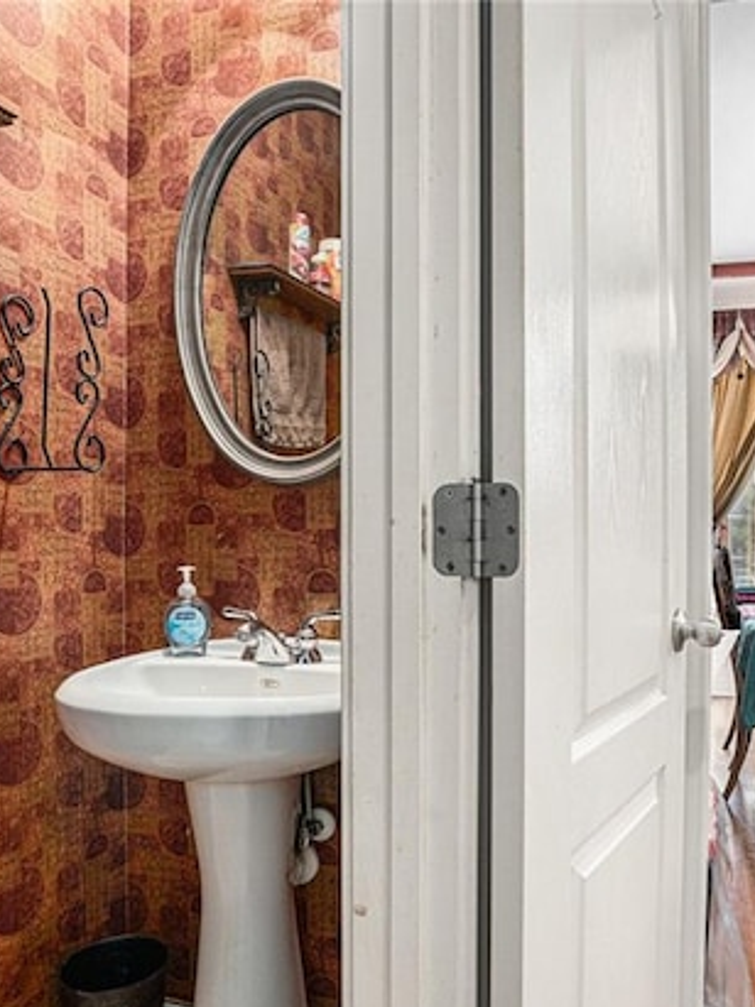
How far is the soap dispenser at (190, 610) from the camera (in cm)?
165.6
